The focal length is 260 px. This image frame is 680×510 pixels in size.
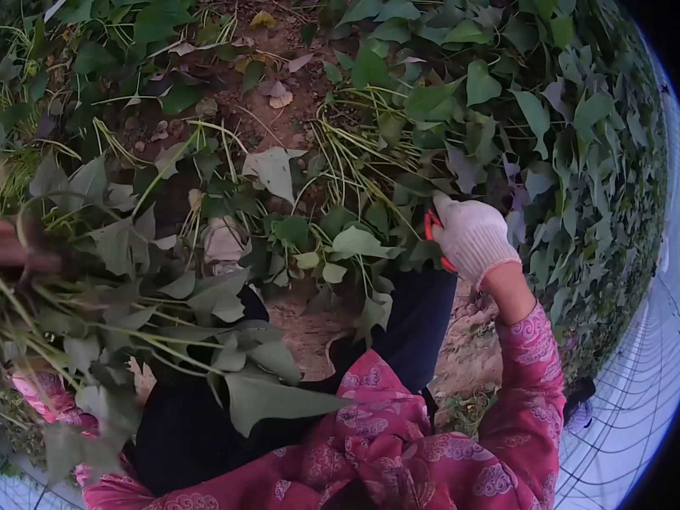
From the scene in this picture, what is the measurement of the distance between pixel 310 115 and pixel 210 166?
175 millimetres

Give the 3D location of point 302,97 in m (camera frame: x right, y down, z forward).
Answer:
(-0.048, -0.230, 0.330)

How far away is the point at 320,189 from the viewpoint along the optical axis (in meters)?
0.405

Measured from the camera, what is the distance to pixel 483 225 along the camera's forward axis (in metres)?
0.256

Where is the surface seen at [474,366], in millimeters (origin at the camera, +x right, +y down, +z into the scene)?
(551, 438, 878)

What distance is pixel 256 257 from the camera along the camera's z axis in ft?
1.254

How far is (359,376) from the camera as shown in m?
0.375

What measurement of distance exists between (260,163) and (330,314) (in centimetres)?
42.2

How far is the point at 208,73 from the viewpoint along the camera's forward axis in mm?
240

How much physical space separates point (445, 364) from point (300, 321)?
0.576 meters

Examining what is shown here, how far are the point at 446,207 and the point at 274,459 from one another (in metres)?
0.314

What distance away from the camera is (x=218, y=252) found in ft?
1.301

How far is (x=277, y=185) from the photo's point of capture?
0.892 ft

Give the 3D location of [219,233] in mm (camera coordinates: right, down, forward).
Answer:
(-192, -35, 389)

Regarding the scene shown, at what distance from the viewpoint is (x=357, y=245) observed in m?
0.247

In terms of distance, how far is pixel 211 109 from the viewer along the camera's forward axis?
0.816 feet
